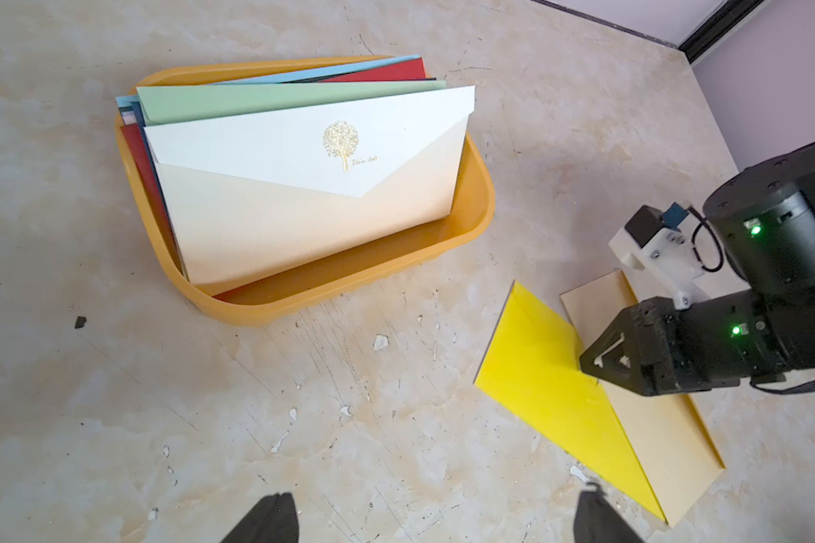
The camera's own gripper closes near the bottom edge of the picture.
The remaining forward travel before the fingers are even with the yellow envelope at pixel column 531, row 376 is 239 millimeters.
With respect to the gripper tips, the lateral displacement of the pale green envelope at pixel column 169, row 102 is 142 millimeters left.
Measured from the fingertips in the gripper frame, the gold tree emblem lies 55 millimeters left, 42 millimeters up and 218 millimeters forward.
The horizontal offset in the image from the tool tip to the yellow envelope at pixel column 531, row 376 is 96 millimeters right.
Seen from the wrist camera, the pale green envelope at pixel column 169, row 102 sits off the gripper axis vertically, at 66 millimeters up.
In the gripper's forward direction, the gap from the tips to the pale green envelope at pixel column 169, row 102 measures 187 millimeters.
